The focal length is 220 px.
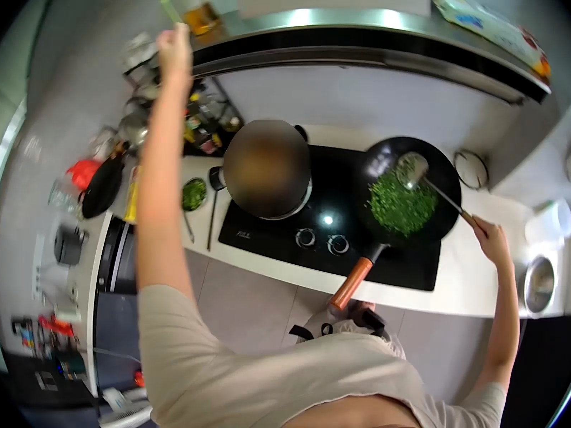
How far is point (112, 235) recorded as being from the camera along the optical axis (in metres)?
1.135

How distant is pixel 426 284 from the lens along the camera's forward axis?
1.743 ft

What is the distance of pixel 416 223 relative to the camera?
0.531 m

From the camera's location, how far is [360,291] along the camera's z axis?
59.0cm

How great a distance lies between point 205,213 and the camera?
82.1 cm

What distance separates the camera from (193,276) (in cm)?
149.2

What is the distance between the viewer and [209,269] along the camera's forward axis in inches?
63.33

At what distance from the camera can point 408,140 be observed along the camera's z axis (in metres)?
0.512

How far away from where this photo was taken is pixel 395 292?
1.841ft

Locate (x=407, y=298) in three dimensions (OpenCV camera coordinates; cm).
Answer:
(35.8, 25.1, 54.2)

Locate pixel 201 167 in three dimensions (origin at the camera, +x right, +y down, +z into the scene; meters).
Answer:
(-0.379, -0.211, 0.929)

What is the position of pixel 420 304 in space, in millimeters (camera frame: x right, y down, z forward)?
(398, 269, 519)
